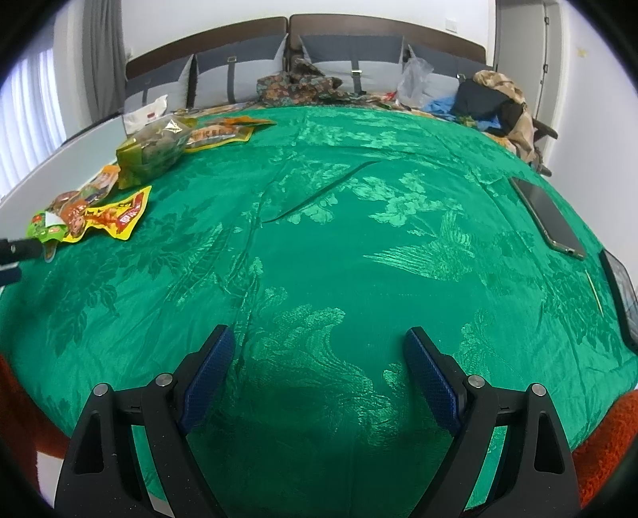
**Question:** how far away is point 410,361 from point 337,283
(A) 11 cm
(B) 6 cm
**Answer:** B

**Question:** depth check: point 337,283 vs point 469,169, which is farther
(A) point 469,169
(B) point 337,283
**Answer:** A

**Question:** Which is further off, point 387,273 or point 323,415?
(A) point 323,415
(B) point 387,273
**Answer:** B

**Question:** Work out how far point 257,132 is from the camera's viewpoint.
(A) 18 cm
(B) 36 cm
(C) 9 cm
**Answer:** B

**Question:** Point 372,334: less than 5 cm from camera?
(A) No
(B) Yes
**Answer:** A

